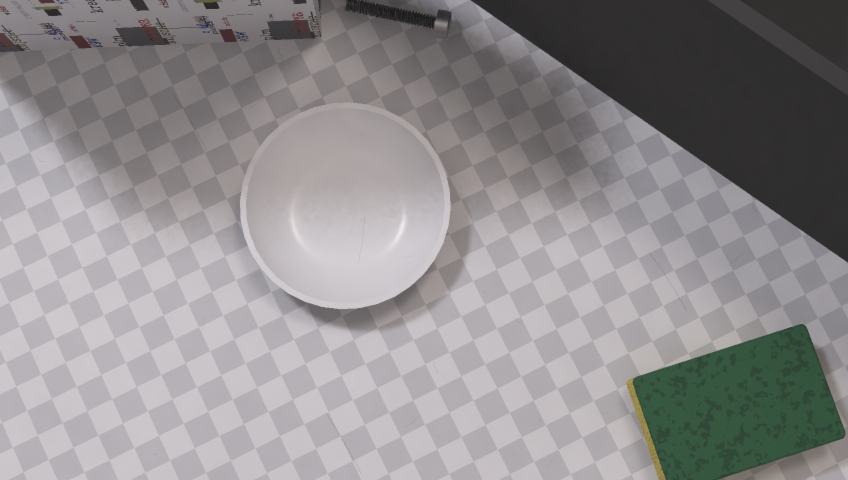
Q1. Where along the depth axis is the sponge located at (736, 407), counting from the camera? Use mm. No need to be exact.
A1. About 610 millimeters.

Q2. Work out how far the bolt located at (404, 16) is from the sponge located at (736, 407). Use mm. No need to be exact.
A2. Somewhere around 262 millimeters.

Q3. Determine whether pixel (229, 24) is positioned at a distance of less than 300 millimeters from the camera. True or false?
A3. false

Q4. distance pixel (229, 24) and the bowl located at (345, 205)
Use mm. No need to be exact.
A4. Looks like 110 millimeters.

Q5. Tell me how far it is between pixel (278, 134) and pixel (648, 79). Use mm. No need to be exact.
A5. ~187 millimeters

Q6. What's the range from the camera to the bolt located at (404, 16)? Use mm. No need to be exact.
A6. Somewhere near 658 millimeters.

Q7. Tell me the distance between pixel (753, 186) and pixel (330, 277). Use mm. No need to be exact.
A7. About 222 millimeters apart.

